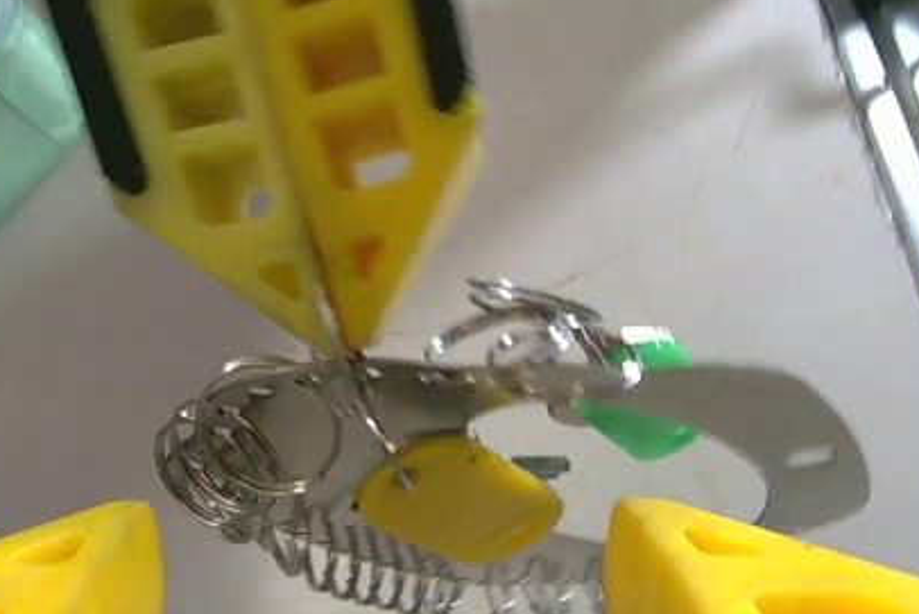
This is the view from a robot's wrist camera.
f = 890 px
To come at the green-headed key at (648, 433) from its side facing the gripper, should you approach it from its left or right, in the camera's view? left
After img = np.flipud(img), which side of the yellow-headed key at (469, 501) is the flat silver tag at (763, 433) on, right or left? right
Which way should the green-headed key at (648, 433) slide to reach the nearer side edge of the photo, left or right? right
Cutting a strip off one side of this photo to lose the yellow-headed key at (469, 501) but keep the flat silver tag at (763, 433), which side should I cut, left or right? left
